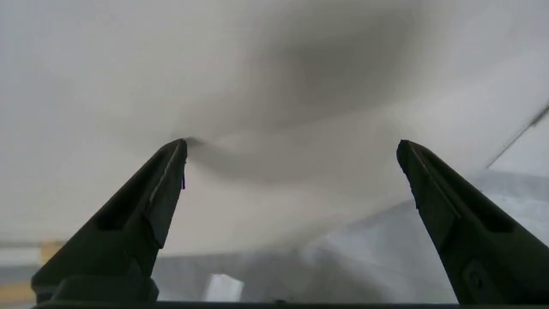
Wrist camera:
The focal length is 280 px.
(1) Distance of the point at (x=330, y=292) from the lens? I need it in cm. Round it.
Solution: 65
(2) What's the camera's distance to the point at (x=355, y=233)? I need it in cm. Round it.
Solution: 66
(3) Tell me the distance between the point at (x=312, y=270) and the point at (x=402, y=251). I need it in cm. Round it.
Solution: 21
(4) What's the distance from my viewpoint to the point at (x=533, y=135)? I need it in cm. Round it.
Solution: 35
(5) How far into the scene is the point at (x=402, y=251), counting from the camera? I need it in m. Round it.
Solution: 0.61
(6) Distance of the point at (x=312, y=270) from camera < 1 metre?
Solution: yes
